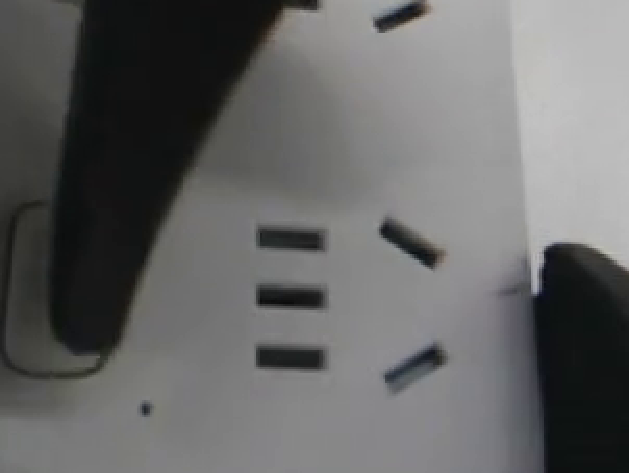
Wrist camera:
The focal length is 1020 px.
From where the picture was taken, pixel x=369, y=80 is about 5 in away.
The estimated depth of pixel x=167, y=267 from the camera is 4 in.
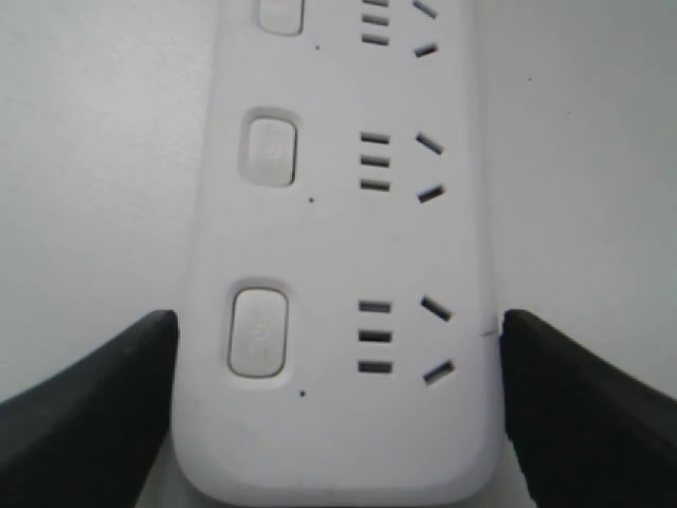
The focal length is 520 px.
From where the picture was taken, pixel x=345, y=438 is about 4 in away.
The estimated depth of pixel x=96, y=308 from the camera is 5 in.
